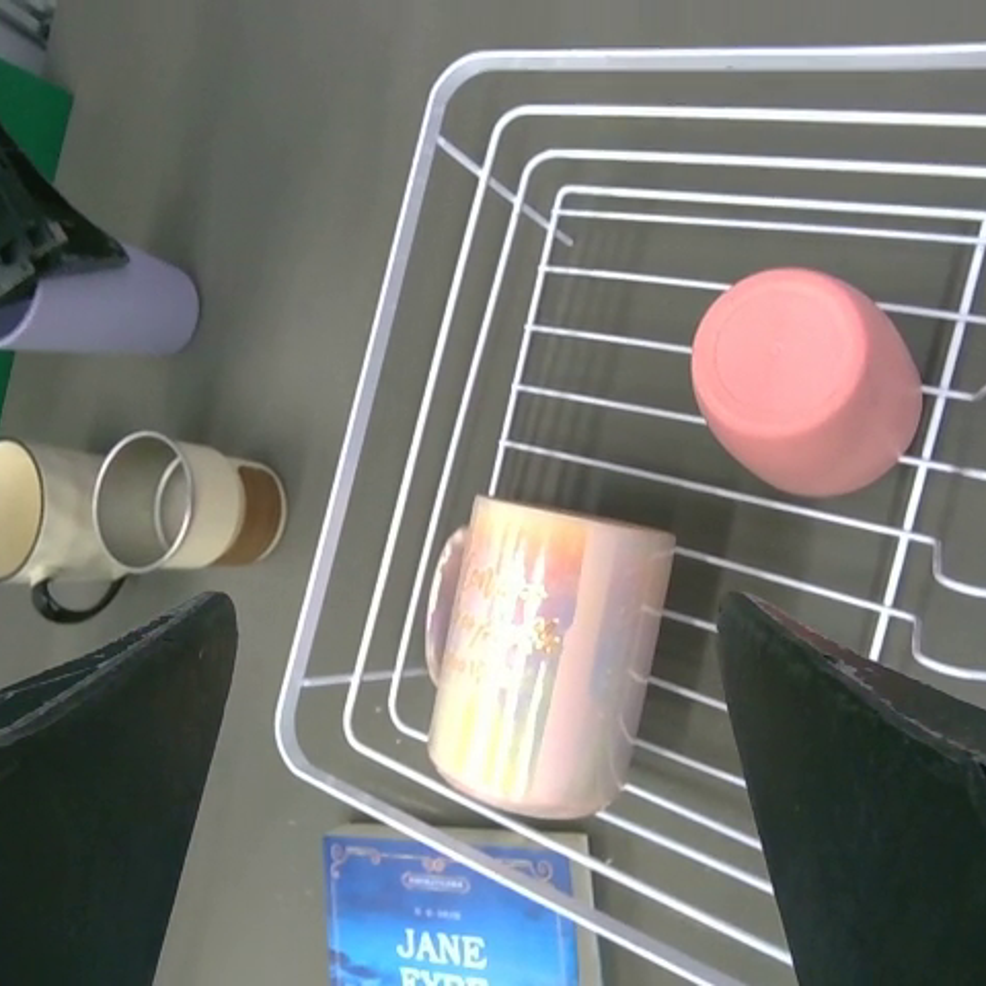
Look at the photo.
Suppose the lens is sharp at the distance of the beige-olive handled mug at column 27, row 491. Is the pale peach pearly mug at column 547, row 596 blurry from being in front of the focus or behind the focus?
In front of the focus
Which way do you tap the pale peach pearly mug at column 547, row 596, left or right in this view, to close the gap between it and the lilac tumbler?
Left
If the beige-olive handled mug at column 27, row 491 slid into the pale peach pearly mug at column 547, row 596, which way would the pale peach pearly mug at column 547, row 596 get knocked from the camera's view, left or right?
Right
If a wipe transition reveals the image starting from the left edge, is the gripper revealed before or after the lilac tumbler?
After
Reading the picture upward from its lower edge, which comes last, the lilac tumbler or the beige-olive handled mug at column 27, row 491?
The lilac tumbler
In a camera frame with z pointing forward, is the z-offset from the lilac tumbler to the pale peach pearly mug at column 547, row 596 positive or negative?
Negative
